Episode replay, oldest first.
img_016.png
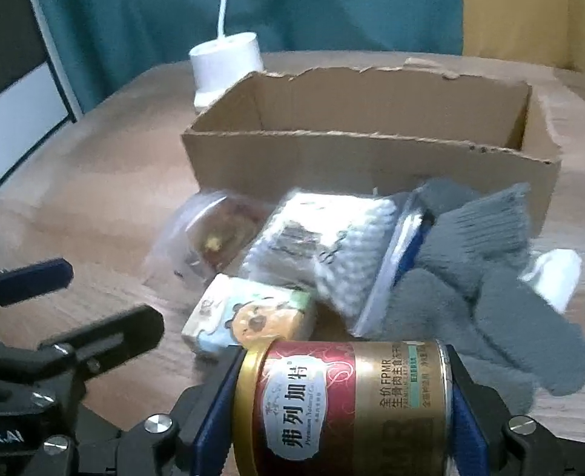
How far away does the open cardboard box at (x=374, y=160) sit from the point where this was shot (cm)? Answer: Approx. 20.8 cm
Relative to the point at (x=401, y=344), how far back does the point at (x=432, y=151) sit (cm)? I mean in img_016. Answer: Approx. 8.5 cm
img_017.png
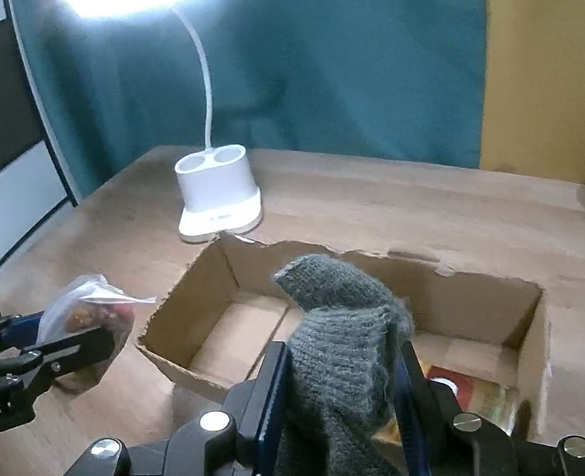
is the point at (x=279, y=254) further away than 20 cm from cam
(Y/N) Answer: Y
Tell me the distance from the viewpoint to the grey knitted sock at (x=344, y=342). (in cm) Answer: Approx. 10.9 cm
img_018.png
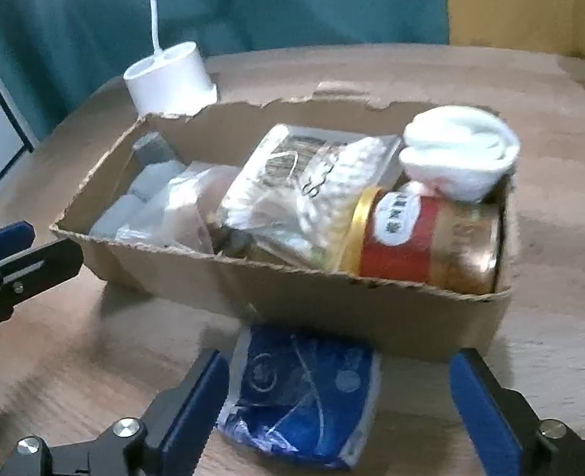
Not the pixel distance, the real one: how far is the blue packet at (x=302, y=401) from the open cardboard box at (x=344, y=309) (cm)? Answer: Approx. 4.7 cm
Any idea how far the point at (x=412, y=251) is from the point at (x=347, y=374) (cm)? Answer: Approx. 6.0 cm
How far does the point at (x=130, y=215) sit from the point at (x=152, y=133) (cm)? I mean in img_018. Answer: Approx. 7.8 cm
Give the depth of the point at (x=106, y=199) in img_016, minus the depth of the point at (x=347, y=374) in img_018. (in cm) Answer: 20.4 cm
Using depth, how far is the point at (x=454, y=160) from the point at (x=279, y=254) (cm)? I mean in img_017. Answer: Approx. 32.0 cm
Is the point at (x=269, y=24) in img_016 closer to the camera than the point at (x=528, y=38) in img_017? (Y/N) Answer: N
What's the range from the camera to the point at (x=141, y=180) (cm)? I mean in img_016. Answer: Approx. 36.5 cm
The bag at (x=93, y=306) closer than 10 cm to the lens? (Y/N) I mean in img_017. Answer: N
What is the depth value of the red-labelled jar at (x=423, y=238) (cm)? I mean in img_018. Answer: Approx. 14.1 cm
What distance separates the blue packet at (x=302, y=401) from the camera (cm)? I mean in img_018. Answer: Approx. 15.0 cm
